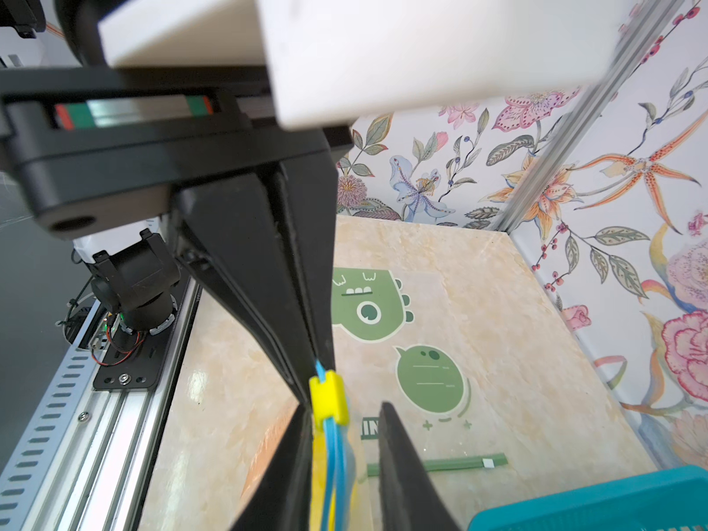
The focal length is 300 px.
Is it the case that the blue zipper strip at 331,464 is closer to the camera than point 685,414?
yes
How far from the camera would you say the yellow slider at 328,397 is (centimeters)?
approx. 9.2 centimeters
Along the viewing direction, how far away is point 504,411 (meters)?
approx. 0.469 meters
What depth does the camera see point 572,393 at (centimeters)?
approx. 51.7 centimeters
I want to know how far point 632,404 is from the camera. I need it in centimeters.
approx. 53.1 centimeters
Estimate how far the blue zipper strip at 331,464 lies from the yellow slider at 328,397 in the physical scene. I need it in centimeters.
approx. 1.8 centimeters
